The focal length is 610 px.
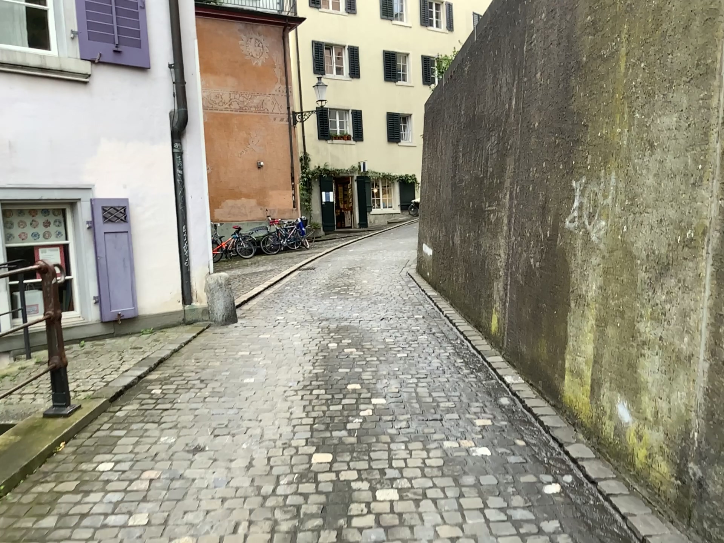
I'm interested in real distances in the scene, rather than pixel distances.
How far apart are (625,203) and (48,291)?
330 cm

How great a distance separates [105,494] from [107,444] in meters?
0.62

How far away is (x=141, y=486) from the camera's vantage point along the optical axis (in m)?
2.97

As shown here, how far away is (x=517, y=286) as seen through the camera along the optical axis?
453 cm

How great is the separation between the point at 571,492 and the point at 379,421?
130cm

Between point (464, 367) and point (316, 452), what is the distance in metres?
1.84

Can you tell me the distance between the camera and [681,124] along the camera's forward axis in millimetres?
2451

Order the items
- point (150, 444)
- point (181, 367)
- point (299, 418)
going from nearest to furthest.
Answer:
point (150, 444) → point (299, 418) → point (181, 367)

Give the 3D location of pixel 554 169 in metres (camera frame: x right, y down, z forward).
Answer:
(1.28, -0.66, 3.89)

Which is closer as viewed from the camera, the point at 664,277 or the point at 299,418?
the point at 664,277

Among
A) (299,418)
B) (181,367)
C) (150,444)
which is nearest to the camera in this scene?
(150,444)

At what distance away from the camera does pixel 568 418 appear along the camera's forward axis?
354 cm

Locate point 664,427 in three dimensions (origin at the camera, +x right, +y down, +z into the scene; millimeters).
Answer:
(1271, 639, 2492)

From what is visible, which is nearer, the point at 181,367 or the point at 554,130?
the point at 554,130

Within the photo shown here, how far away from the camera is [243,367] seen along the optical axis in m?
4.97

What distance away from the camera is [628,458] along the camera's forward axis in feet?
9.16

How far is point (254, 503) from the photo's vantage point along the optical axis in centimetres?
279

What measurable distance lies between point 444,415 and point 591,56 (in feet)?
7.52

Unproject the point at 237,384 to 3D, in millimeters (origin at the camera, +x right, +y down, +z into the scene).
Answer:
(-888, 847, 4543)

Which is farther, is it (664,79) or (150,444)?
(150,444)

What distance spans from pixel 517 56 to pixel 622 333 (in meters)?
2.84

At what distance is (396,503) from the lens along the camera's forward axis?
2764 millimetres

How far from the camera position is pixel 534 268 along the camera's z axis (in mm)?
4168
